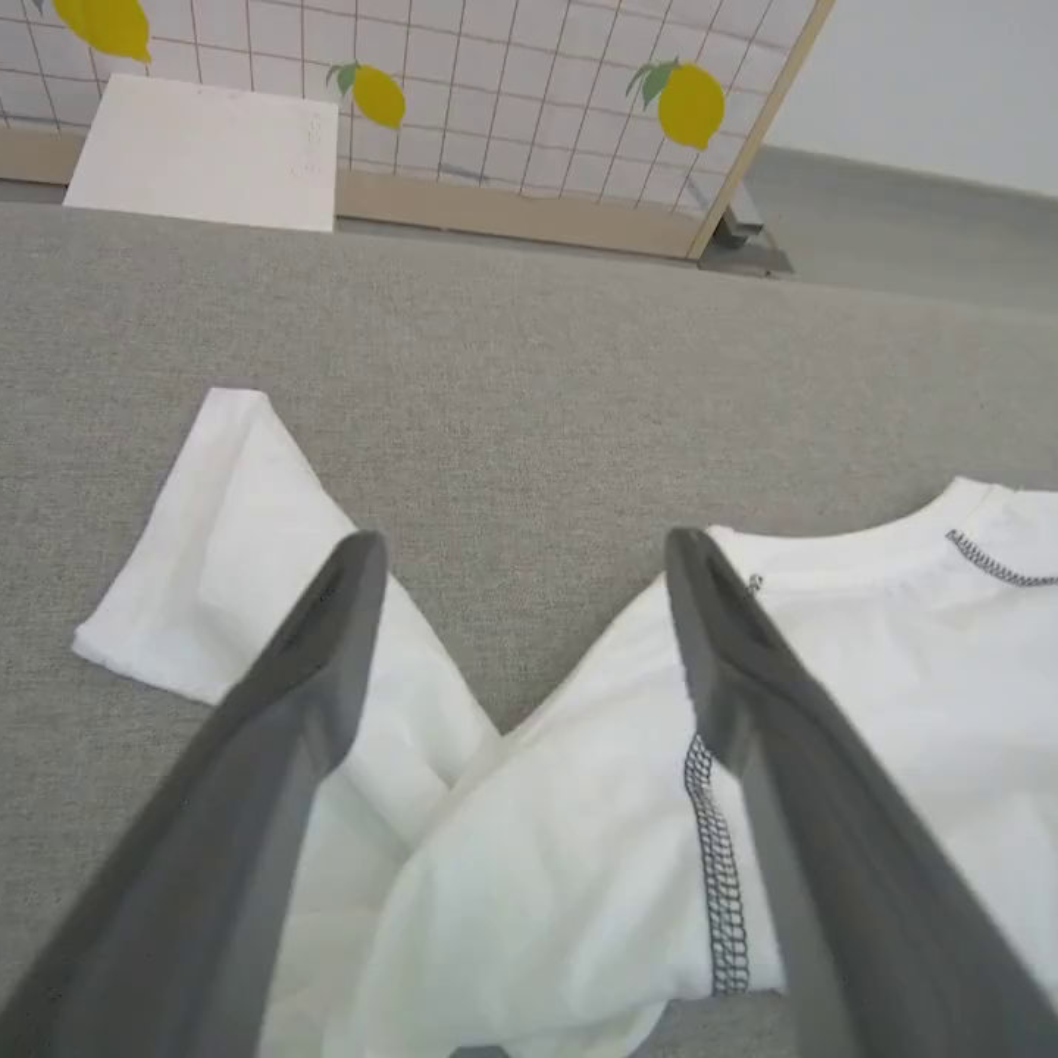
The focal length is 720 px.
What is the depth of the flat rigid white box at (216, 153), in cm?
63.1
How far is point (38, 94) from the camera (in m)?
0.677
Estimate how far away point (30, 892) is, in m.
0.165
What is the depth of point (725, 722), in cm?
8.1
